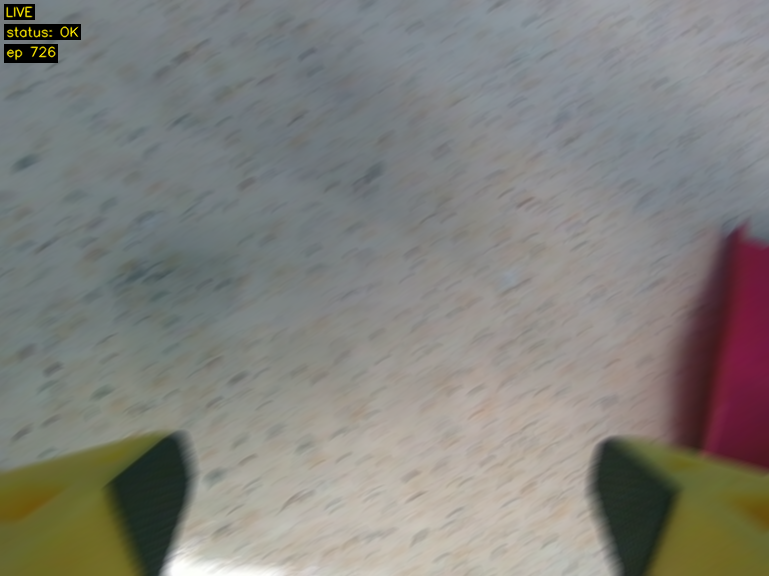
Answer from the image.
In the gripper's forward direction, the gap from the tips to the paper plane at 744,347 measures 116 millimetres.
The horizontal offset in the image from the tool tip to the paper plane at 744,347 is 165 millimetres to the right.
